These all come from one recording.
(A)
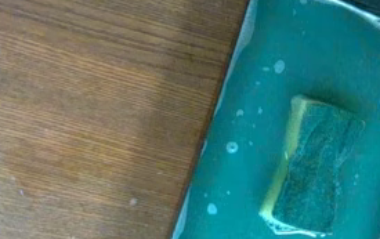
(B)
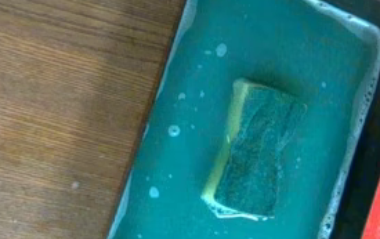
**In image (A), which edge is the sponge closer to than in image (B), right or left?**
right

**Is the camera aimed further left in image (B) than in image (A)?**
no

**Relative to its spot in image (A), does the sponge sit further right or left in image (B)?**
left

